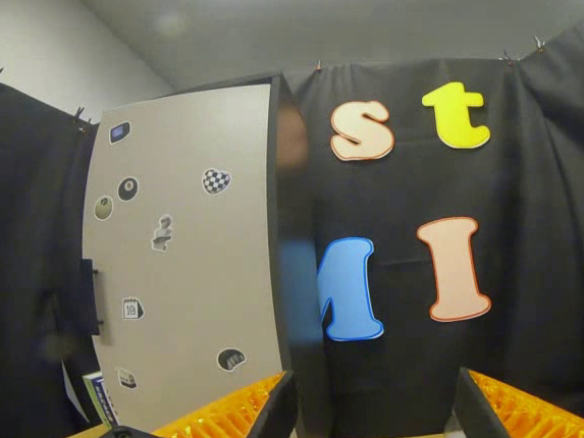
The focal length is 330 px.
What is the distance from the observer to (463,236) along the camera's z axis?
77.8 centimetres

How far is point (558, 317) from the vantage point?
23.34 inches

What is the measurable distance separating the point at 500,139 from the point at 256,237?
2.435ft

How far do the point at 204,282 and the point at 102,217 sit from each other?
27.9 centimetres

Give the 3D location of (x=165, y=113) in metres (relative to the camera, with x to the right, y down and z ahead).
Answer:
(-0.264, -0.238, 0.607)

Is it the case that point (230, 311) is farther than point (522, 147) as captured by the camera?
No

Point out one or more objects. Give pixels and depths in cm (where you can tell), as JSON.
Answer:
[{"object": "dark handle", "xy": [88, 297]}, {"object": "tall shoe cabinet", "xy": [183, 272], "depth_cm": 52.5}]

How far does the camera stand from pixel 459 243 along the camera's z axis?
77.8cm

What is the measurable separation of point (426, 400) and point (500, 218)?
2.007 feet

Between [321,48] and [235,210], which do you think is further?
[321,48]

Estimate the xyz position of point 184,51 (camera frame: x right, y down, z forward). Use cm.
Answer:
(-73.4, -116.2, 174.6)

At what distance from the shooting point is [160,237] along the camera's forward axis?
21.56 inches

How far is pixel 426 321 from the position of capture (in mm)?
770

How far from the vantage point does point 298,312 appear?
57.1cm

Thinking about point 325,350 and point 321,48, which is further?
point 321,48

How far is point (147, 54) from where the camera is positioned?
5.618 feet

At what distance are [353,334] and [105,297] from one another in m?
0.605

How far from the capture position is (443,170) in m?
0.839
